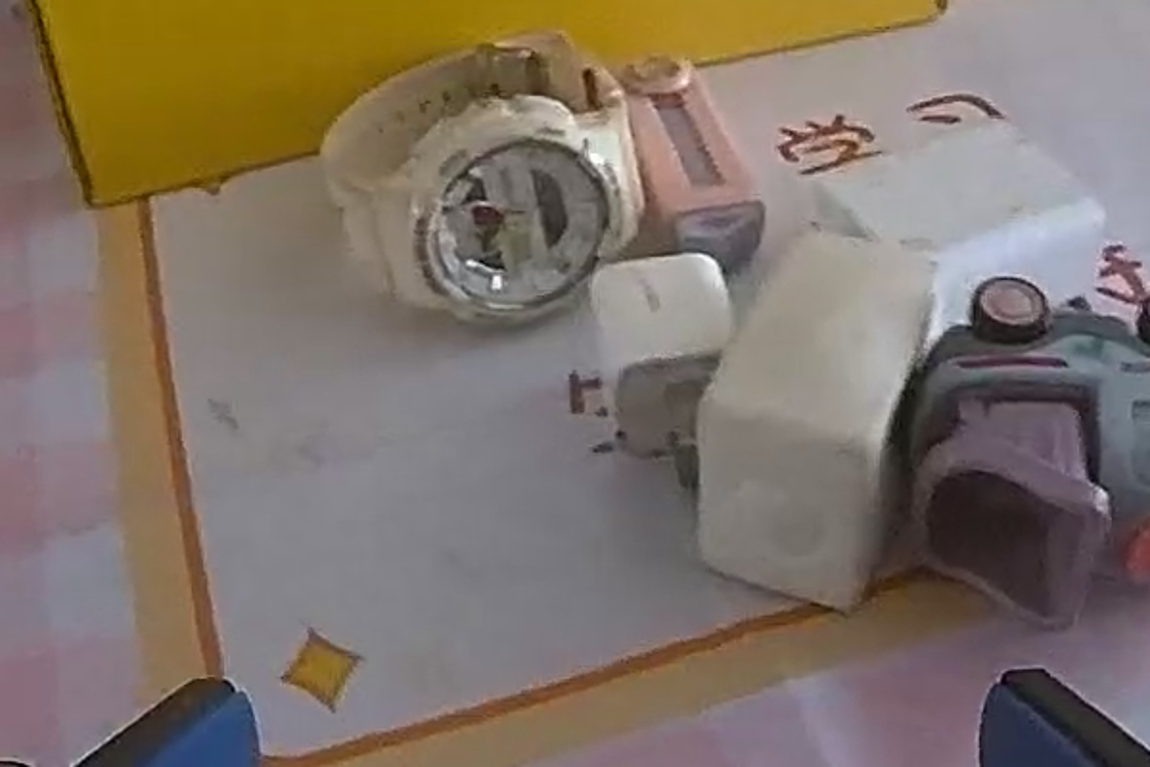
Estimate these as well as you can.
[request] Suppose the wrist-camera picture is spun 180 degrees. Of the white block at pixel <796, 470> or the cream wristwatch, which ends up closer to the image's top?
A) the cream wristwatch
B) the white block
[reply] B
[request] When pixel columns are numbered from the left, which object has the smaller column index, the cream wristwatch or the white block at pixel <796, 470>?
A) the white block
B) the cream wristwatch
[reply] B
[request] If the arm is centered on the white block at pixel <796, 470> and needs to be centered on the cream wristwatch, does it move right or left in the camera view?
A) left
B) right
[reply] A
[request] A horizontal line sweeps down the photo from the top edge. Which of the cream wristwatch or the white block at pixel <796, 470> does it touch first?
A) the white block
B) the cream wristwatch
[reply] B
